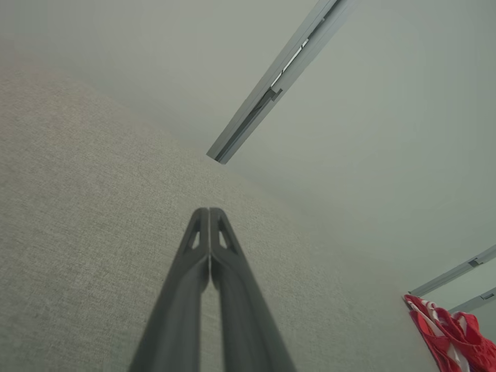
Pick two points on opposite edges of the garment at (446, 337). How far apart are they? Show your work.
True size ≈ 9.0 cm
Opposite edges: (428, 347), (477, 321)
Size in pixels = √((477 - 428)² + (347 - 321)²) = 55 px
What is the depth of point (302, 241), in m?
0.396
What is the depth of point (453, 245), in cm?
88.2
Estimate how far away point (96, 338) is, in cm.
14.9
